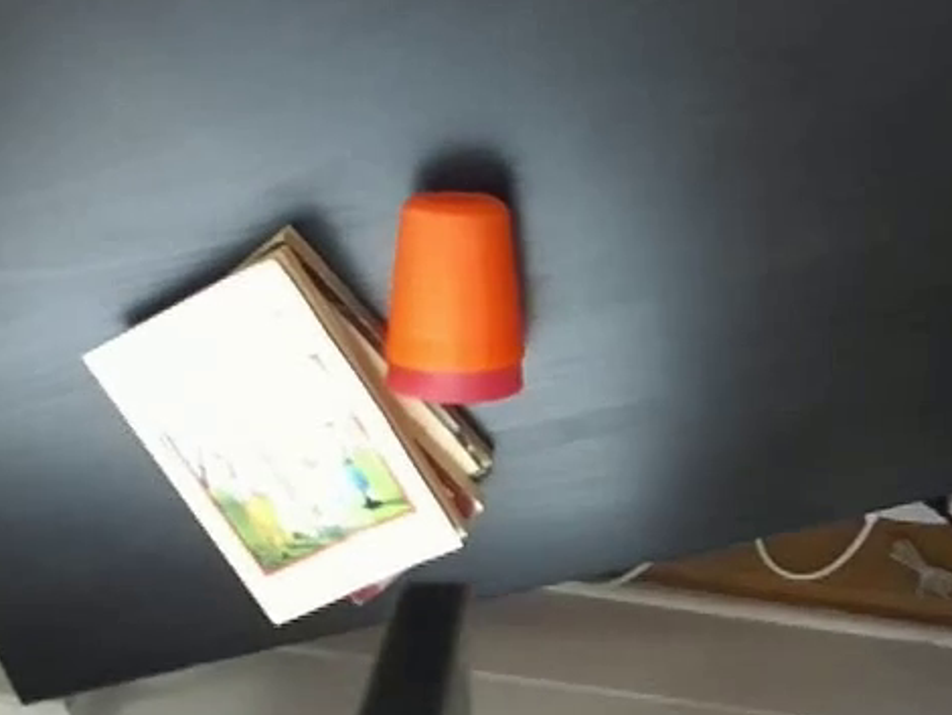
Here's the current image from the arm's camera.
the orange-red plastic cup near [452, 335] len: 11.0 cm.
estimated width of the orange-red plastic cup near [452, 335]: 6.7 cm.
